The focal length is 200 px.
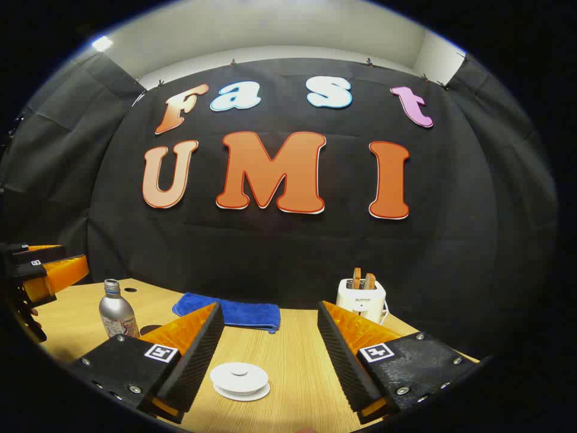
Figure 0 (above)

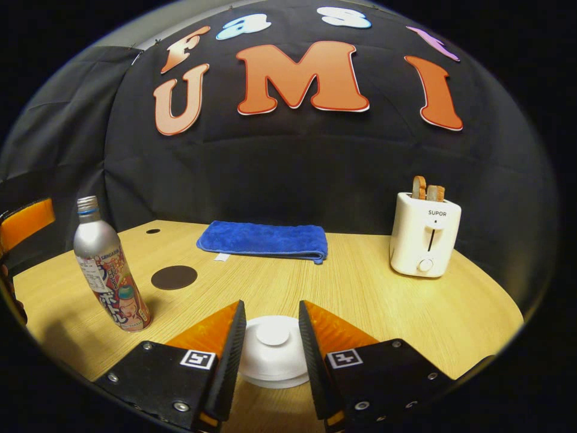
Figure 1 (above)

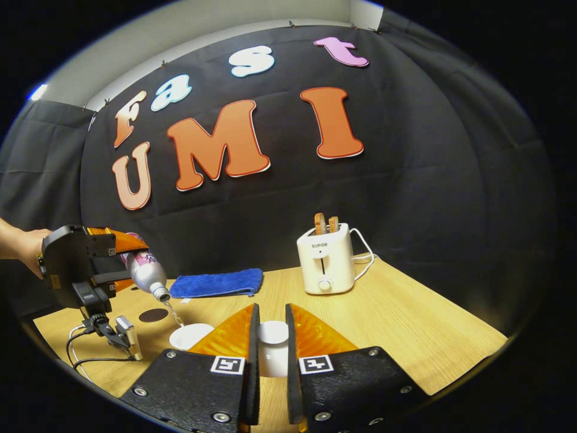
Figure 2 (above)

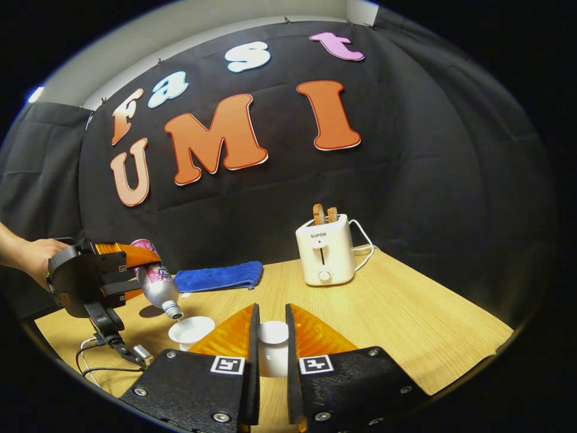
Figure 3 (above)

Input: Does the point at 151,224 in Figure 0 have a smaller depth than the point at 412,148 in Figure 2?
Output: nope
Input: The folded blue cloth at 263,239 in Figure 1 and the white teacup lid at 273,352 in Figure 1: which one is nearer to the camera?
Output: the white teacup lid
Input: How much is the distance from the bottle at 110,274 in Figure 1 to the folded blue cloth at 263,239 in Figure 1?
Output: about 356 mm
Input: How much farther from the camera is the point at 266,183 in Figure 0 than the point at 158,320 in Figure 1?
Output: 433 mm
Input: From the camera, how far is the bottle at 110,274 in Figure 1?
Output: about 122 mm
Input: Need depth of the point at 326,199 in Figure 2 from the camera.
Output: about 592 mm
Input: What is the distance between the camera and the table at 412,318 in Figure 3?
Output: about 204 mm
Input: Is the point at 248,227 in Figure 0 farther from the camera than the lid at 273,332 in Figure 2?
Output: yep
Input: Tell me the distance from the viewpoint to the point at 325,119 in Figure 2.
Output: about 529 mm
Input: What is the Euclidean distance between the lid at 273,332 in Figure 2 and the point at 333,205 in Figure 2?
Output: about 528 mm
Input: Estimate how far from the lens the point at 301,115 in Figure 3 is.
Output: about 534 mm
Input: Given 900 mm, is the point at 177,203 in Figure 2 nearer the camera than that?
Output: yep
